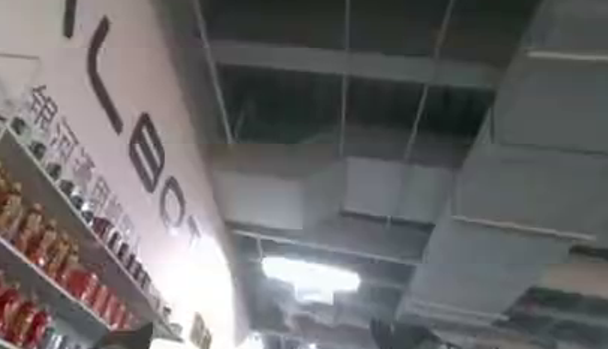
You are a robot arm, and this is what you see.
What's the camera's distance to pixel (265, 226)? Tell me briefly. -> I'd say 6.04 m.
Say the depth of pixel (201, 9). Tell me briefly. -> It's 4.05 m away.
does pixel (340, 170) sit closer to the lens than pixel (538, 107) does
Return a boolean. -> false
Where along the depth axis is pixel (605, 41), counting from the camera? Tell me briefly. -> About 2.50 m from the camera.
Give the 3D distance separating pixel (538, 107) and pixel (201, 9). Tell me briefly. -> ~2.58 m
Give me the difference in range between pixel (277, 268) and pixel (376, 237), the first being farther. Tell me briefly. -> It's 0.95 m farther away.
